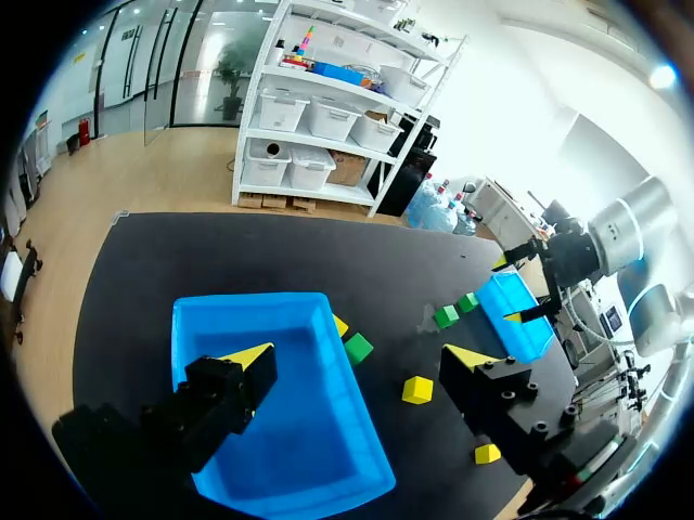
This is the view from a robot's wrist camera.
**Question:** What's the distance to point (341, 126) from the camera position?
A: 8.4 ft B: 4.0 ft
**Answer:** B

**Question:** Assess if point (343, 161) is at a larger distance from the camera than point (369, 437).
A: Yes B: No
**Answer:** A

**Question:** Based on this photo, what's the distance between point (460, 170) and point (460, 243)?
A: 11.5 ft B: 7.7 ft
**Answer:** B

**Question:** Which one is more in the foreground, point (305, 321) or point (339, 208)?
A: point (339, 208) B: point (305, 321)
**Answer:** B

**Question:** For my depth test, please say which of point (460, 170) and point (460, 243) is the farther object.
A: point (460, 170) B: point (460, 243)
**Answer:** A

